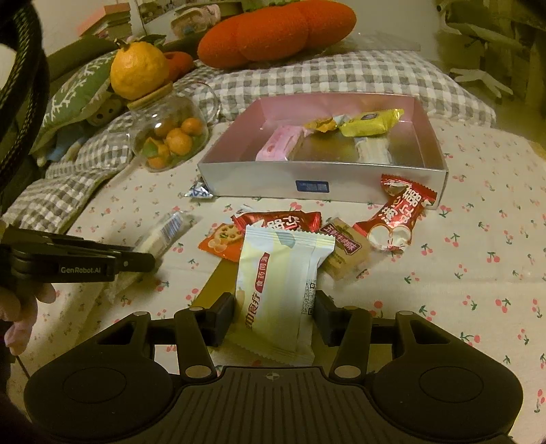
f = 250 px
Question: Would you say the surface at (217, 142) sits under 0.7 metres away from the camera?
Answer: yes

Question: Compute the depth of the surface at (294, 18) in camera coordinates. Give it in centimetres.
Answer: 32.4 centimetres

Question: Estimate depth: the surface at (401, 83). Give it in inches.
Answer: 12.7 inches

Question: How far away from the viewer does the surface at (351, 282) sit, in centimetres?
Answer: 18.1 centimetres

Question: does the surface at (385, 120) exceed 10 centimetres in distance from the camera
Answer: yes

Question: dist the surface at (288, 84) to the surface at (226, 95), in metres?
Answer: 0.115 metres

